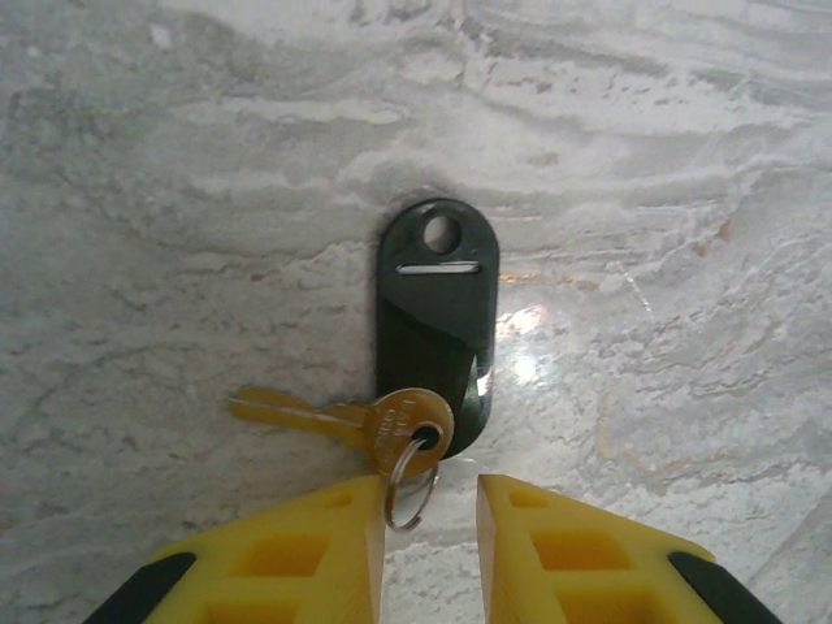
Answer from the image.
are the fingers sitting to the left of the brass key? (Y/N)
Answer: N
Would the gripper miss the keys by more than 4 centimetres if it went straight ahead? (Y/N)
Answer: N
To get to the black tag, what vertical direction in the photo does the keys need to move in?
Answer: Up
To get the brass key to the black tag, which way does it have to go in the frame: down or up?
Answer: Up
